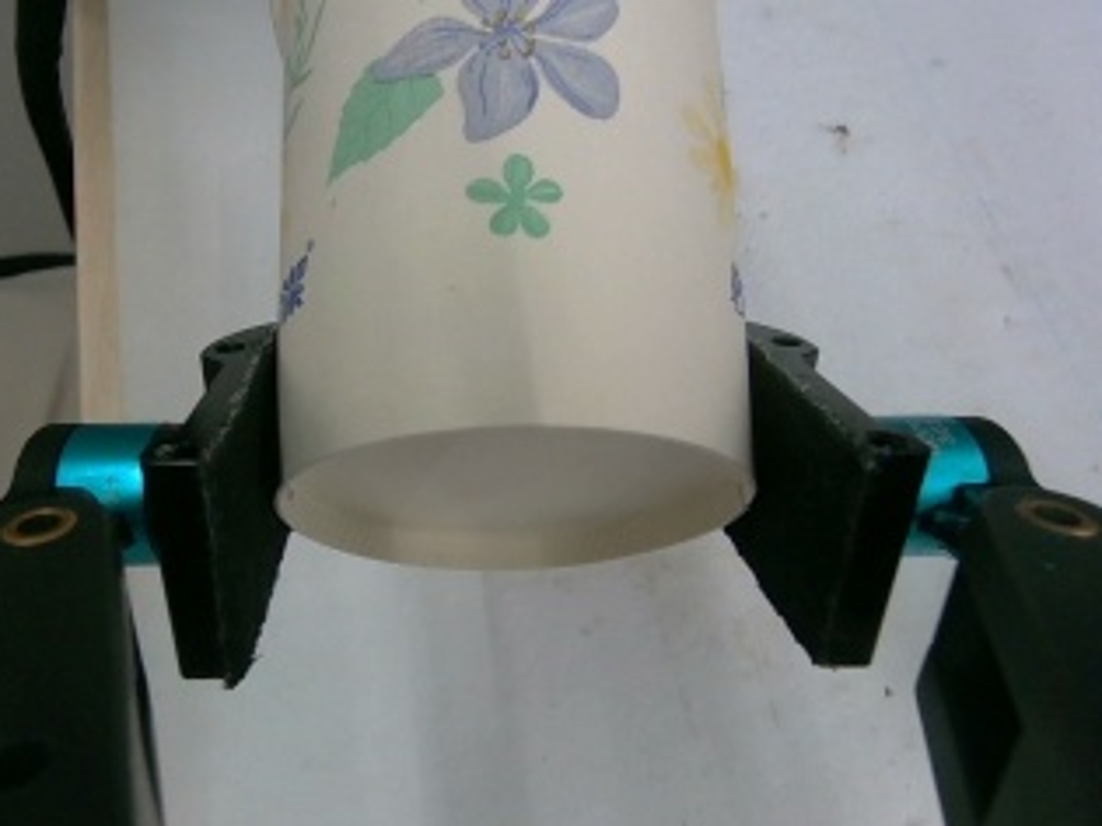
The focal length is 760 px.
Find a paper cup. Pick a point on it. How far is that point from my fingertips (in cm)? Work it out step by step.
Where the fingertips would meet: at (500, 463), depth ≈ 11.2 cm
Paper cup: at (516, 404), depth ≈ 7.3 cm
Forward = object depth - fingertip depth = 7.3 - 11.2 = -3.9 cm
Right of the fingertips ≈ -0.2 cm
Down from the fingertips ≈ -0.8 cm
Straight-line distance = √(forward² + right² + down²) = √((-3.9)² + (-0.2)² + (-0.8)²) = 4.0 cm
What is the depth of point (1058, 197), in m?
0.268
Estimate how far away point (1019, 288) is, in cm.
25.3
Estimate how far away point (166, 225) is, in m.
0.251
